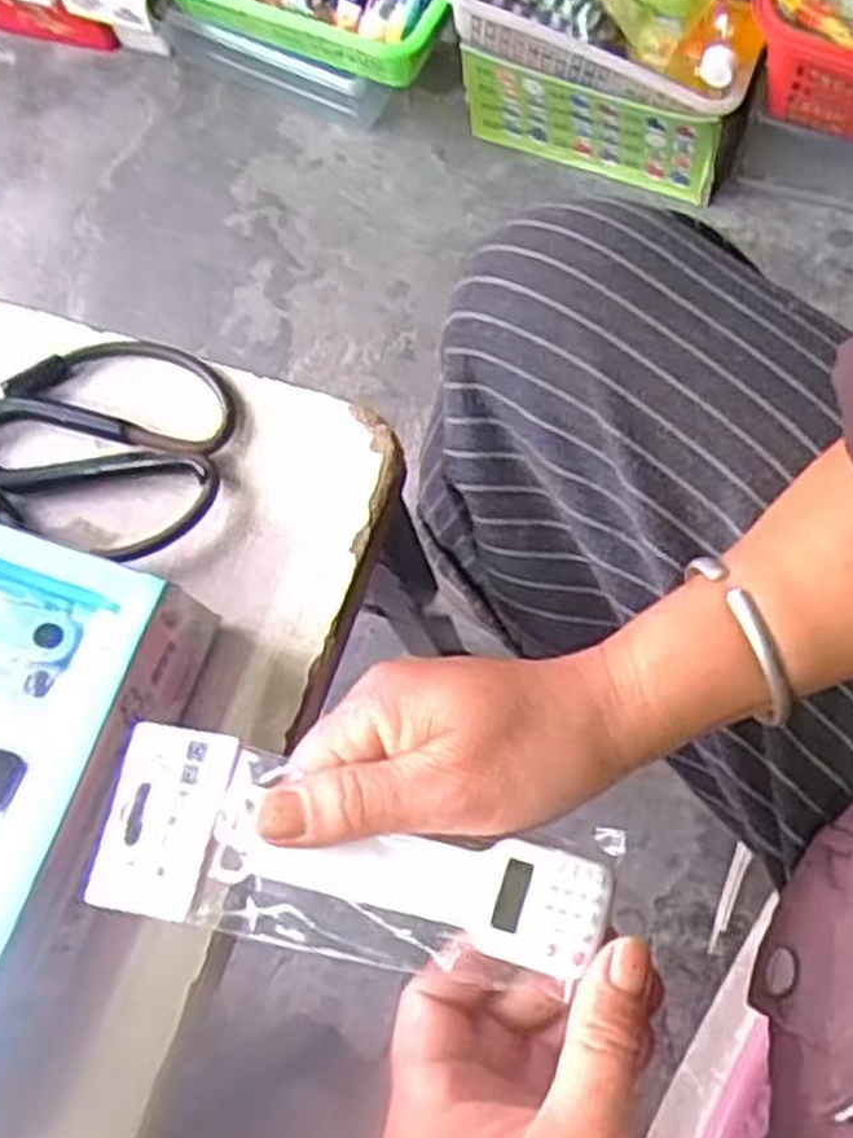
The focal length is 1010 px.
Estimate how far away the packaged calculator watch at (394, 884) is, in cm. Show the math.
Edges: (109, 812), (608, 919)
Physical size ~ 15.4 cm
Size in pixels = sqrt((608 - 109)**2 + (919 - 812)**2) = 510 px
Depth = focal length * physical size / size in pixels = 1010 * 15.4 / 510 = 30.5 cm
